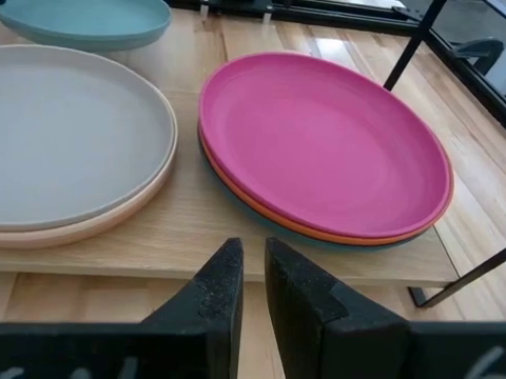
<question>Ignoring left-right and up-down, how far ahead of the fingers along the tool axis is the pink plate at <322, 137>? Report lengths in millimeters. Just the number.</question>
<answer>194</answer>
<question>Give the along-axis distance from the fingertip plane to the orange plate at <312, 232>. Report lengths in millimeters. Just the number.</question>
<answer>90</answer>
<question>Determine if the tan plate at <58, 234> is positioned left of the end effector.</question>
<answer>yes</answer>
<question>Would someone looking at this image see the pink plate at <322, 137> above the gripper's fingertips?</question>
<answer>yes</answer>
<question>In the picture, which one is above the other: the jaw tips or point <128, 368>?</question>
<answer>the jaw tips</answer>
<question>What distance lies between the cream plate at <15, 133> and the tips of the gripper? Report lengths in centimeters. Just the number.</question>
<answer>22.3</answer>
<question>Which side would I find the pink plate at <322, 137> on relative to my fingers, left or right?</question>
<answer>right</answer>
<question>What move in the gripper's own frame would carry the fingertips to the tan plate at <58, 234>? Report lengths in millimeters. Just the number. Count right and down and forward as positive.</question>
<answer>-104, 34, 75</answer>
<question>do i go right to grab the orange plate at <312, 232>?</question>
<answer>yes</answer>
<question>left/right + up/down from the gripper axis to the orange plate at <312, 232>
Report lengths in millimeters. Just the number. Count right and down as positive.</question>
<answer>42, 40</answer>
